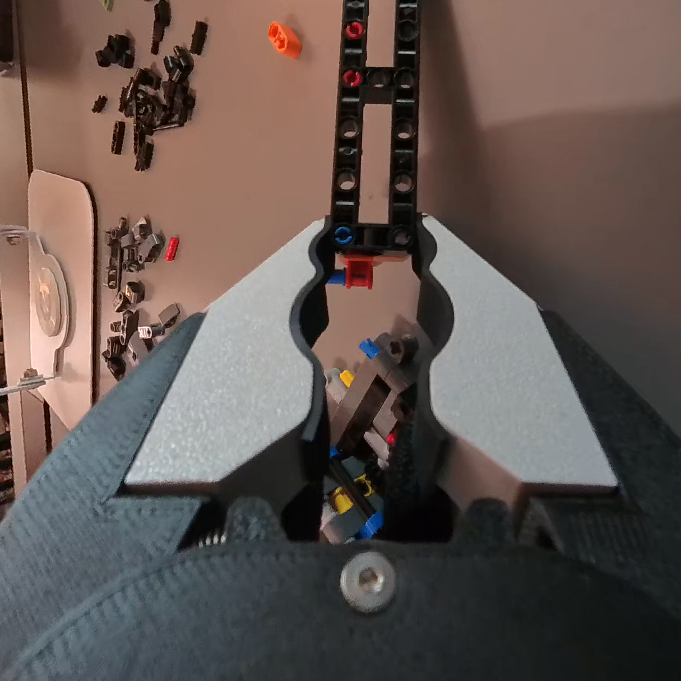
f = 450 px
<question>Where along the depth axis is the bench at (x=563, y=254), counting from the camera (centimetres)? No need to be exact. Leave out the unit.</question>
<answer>12</answer>
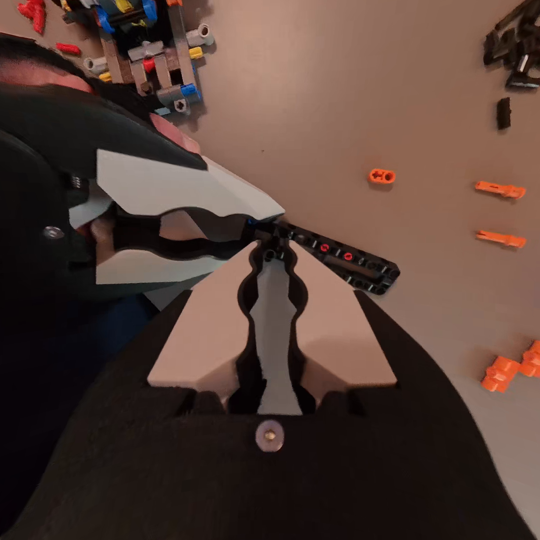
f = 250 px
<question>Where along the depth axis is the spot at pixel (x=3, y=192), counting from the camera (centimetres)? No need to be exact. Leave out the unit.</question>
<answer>8</answer>
